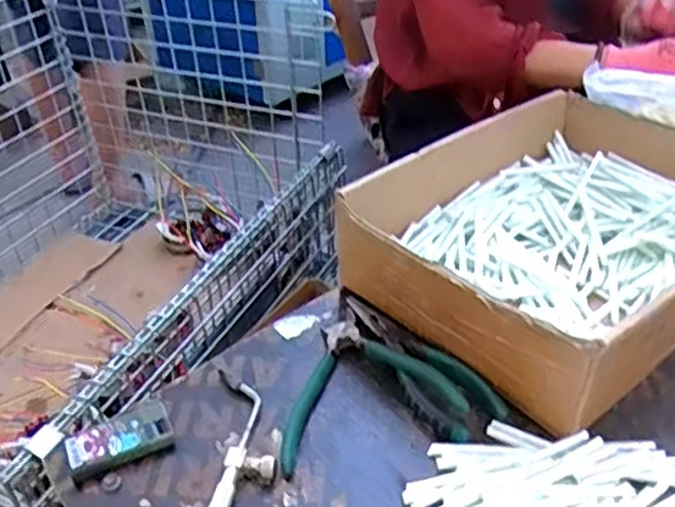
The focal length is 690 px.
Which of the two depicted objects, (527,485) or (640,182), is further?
(640,182)

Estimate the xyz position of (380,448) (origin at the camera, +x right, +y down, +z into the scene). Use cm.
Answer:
(2.8, 13.0, 45.9)

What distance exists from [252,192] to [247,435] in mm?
963

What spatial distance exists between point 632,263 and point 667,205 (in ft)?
0.220

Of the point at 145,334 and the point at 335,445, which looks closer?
the point at 335,445

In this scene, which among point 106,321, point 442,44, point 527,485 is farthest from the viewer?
point 106,321

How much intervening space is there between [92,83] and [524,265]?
1133 millimetres

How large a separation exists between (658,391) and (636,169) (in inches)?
9.88

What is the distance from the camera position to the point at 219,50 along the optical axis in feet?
4.005

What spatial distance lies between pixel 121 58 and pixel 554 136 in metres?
1.021

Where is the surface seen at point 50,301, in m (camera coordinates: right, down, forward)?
(-0.526, 0.087, 1.267)

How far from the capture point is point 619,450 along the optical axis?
1.439ft

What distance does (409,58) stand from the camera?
1060mm

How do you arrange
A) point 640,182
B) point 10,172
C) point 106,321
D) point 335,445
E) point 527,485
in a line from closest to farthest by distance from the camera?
1. point 527,485
2. point 335,445
3. point 640,182
4. point 106,321
5. point 10,172

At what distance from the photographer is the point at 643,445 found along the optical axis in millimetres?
445

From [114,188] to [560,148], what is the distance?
1133 mm

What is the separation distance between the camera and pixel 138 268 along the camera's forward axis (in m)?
1.358

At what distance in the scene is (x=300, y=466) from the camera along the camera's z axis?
44.7 cm

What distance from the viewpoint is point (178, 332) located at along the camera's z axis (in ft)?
3.015

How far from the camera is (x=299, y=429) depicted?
47.3cm

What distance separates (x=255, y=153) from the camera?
131.9cm

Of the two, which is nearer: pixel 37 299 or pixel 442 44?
pixel 442 44

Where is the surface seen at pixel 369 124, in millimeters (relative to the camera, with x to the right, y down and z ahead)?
(55, -224, 1195)
